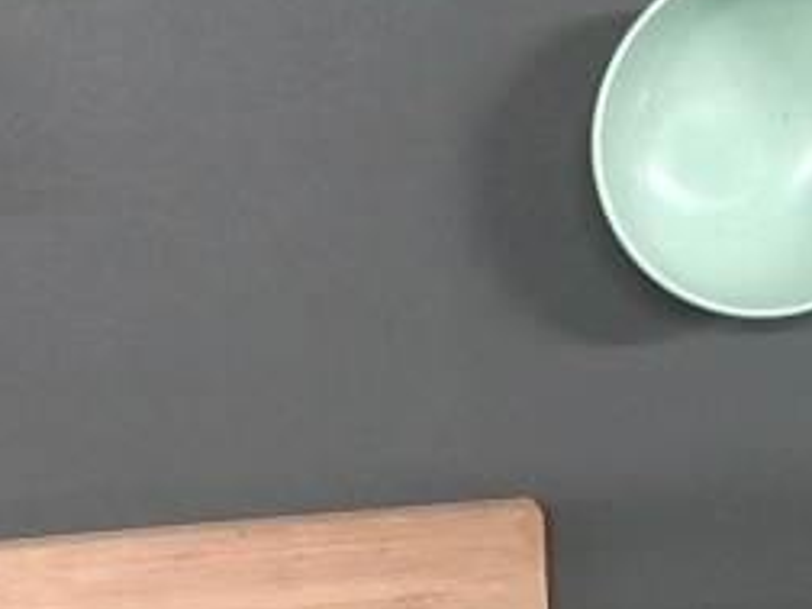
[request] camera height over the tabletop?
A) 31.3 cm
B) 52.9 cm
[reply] B
